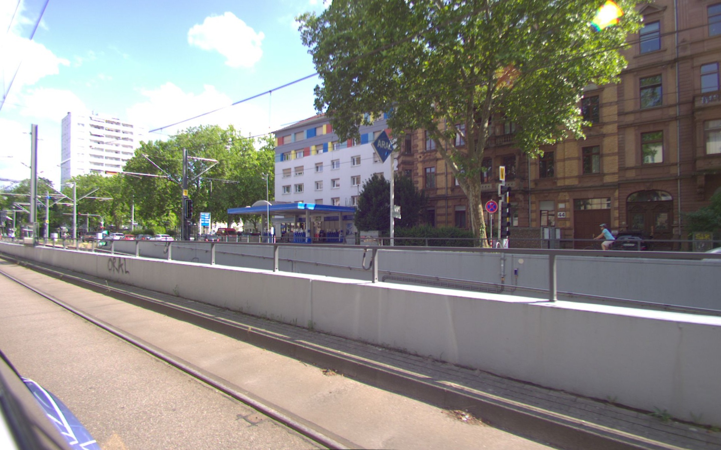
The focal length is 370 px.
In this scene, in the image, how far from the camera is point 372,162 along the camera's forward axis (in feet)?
170

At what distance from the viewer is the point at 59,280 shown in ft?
40.7

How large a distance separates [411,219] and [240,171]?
2022 inches

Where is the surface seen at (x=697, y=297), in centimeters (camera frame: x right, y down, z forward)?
(768, 162, 839)

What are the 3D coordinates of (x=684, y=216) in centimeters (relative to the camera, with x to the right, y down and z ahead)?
(1717, -36, 1952)

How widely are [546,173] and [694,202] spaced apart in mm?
8883

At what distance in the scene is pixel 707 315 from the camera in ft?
27.2

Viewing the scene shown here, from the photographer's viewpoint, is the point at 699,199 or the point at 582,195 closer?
the point at 699,199

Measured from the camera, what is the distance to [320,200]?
193ft

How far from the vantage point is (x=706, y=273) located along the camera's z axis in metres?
8.29

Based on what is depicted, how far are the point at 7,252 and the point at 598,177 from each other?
40.6 m

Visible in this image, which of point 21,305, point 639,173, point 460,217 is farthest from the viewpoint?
point 460,217

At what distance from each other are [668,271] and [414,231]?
21.0m

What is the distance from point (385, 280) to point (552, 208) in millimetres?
20410

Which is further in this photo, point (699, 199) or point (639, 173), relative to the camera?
point (639, 173)

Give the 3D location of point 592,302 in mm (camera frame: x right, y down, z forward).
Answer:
(6157, 1986, 9710)

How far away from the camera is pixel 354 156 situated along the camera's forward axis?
177 ft

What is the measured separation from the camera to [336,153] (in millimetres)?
56254

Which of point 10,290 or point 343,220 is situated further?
point 343,220

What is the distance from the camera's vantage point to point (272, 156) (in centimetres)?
7361

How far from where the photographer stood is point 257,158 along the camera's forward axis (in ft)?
237

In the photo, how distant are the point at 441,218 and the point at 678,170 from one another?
16.8 m

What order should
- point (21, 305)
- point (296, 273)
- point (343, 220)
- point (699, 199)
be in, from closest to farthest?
point (21, 305) < point (296, 273) < point (699, 199) < point (343, 220)
